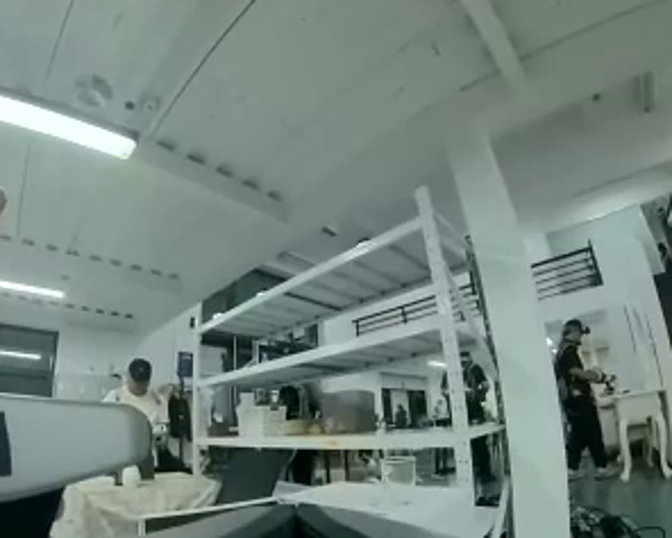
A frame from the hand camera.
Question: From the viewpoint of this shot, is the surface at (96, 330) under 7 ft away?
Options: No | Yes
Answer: No

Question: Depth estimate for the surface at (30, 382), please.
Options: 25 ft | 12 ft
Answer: 12 ft

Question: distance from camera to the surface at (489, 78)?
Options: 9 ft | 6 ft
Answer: 6 ft

